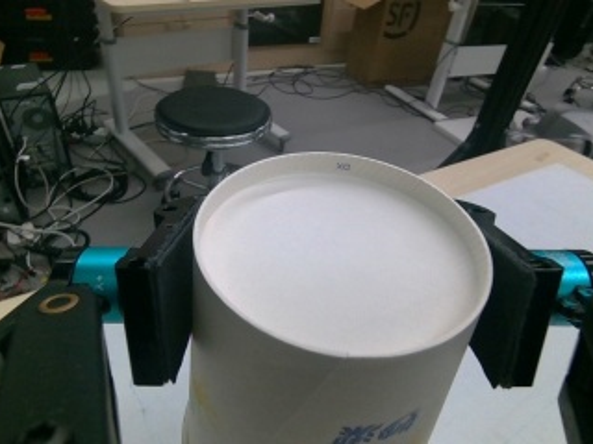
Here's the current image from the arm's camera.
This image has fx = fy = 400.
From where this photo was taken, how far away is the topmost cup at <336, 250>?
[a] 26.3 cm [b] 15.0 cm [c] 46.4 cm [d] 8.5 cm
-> d
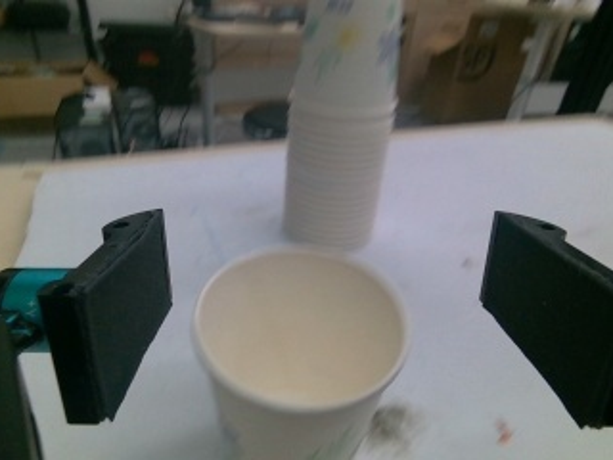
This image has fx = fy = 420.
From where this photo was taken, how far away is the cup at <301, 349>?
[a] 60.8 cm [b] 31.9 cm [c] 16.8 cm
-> c
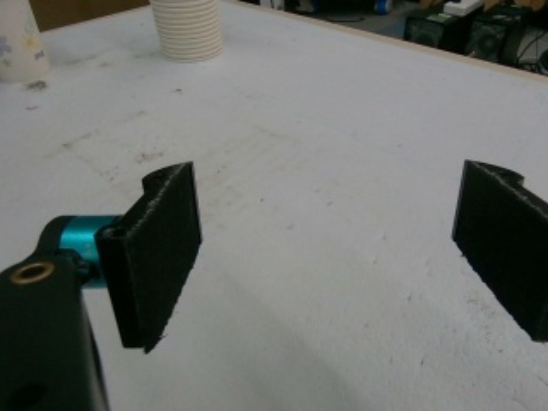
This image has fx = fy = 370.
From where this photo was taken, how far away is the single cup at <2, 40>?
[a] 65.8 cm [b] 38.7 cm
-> b
